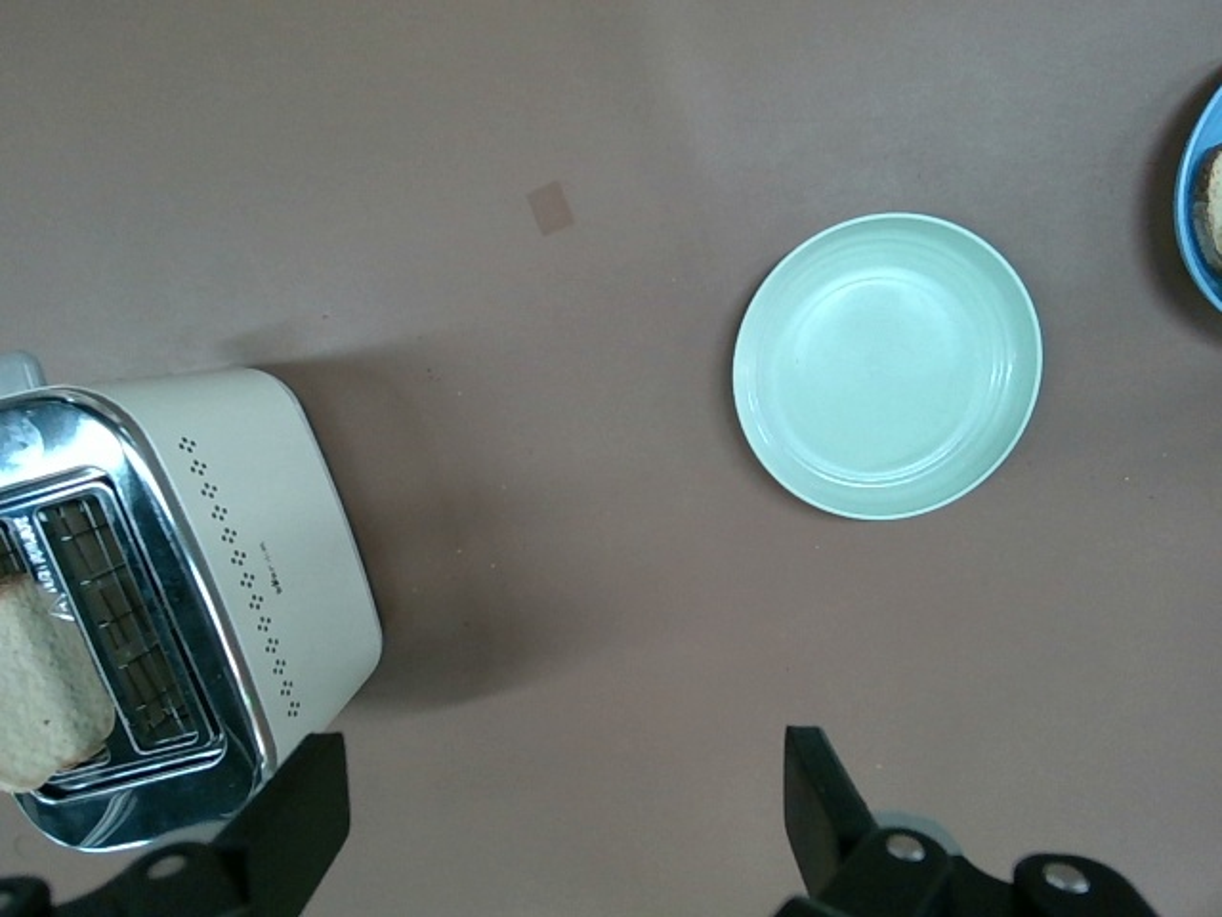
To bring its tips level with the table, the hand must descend 37.0cm.
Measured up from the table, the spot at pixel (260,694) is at 16.9cm.
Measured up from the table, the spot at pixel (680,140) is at 0.0cm.
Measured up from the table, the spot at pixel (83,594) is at 17.7cm.
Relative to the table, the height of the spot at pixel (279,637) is 14.0cm.
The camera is 51.9cm above the table.
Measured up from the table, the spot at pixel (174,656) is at 18.0cm.
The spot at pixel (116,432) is 18.3cm above the table.
